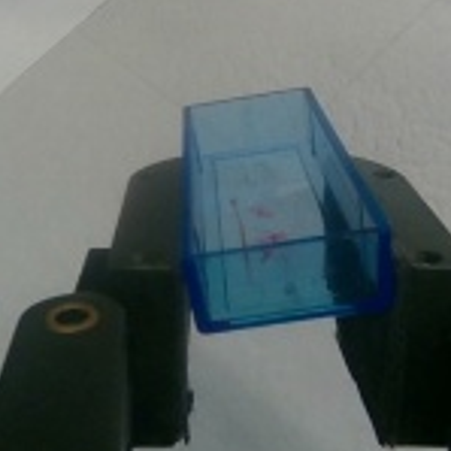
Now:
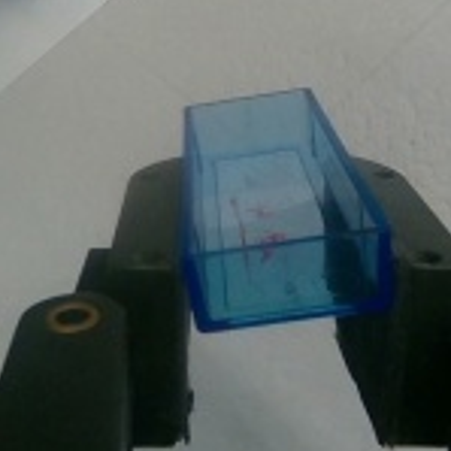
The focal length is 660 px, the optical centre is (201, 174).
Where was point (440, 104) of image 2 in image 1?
[426, 103]
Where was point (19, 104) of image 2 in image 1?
[9, 113]
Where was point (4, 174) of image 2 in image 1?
out of view
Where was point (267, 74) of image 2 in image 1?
[255, 77]
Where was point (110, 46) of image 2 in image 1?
[99, 54]
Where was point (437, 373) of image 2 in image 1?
on the gripper
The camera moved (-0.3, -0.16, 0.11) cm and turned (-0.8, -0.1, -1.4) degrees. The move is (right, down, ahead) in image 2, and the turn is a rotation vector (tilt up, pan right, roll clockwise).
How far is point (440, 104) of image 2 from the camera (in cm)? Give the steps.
Match in image 1: (426, 103)
Lens distortion: small
Without the rotation = (426, 103) rotated by (0.8, 0.1, 1.4) degrees = (429, 99)
Disparity in x = 429 − 440 = -11 px
Pixels from centre = 429 − 201 = 228 px
Depth = (focal length × move right − pixels from centre × move ahead) / disparity = (660 × (-0.3) − 228 × 0.11) / (-11) = (-198 − 25.08) / (-11) = -223.08 / (-11) = 20.3 cm
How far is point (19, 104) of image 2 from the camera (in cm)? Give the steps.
Match in image 1: (9, 113)
Lens distortion: small
Without the rotation = (9, 113) rotated by (0.8, 0.1, 1.4) degrees = (12, 99)
Disparity in x = 12 − 19 = -7 px, too small to triangulate
Depth ≈ 22.9 cm
